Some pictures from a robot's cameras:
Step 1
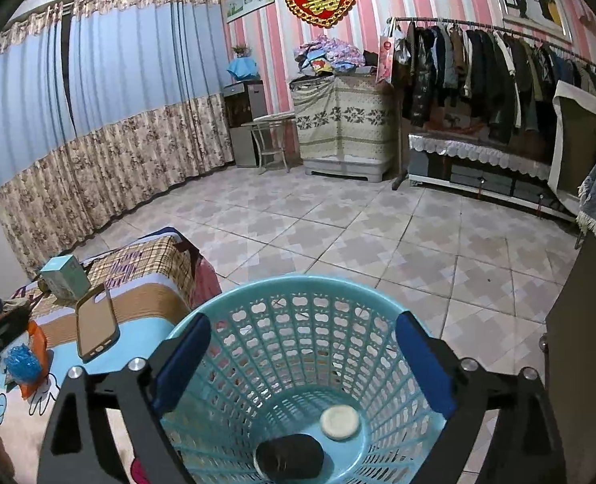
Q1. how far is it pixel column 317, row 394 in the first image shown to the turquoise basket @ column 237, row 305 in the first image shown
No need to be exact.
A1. 23 centimetres

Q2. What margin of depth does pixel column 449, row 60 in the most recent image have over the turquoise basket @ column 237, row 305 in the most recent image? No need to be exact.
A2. 73 centimetres

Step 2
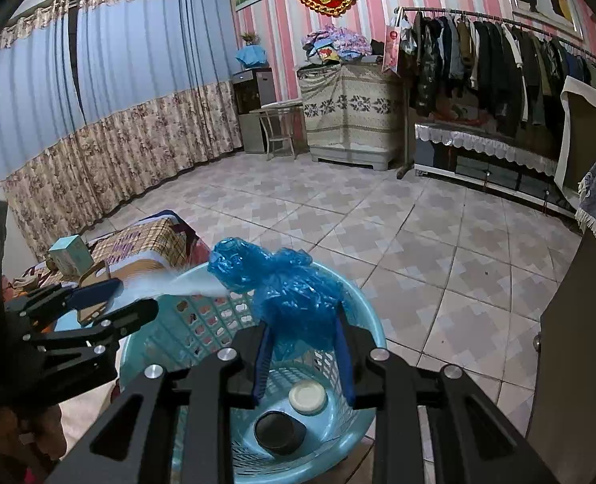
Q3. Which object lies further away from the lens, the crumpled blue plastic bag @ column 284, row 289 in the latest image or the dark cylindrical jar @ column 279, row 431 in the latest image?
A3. the dark cylindrical jar

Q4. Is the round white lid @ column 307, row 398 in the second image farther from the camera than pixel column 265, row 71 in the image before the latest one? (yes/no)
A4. no

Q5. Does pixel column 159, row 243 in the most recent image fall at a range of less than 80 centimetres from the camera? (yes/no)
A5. yes

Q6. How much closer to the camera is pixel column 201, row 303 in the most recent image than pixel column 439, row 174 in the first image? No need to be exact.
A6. 129 centimetres

